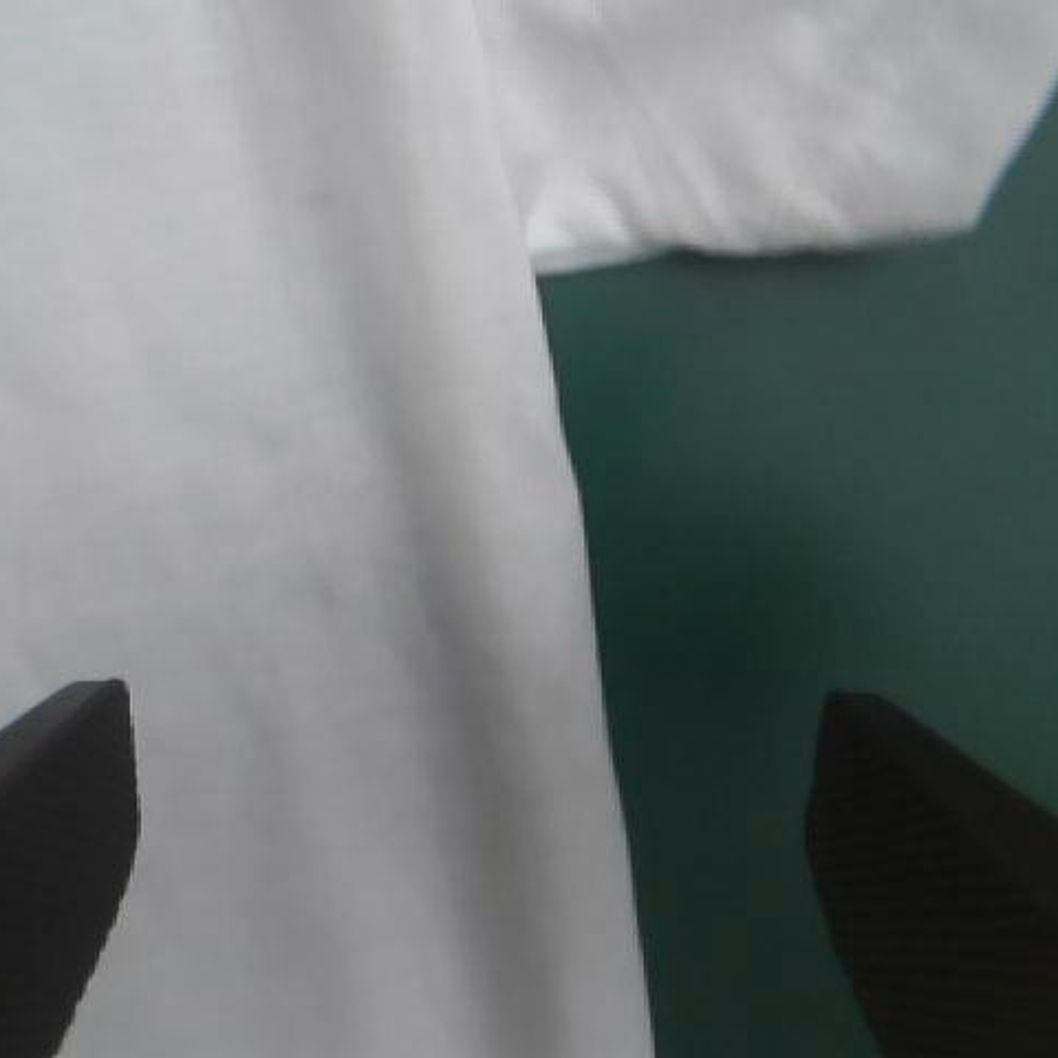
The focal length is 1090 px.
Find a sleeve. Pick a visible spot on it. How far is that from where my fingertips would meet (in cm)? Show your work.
Where the fingertips would meet: at (474, 764), depth ≈ 12.2 cm
Sleeve: at (774, 133), depth ≈ 16.1 cm
Forward = object depth - fingertip depth = 16.1 - 12.2 = 3.9 cm
Right of the fingertips ≈ 4.4 cm
Down from the fingertips ≈ -8.3 cm
Total distance = sqrt(forward^2 + right^2 + down^2) = sqrt(3.9^2 + 4.4^2 + (-8.3)^2) = 10.2 cm
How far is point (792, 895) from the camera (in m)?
0.169
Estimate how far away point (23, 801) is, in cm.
9.4
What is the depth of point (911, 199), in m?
0.160
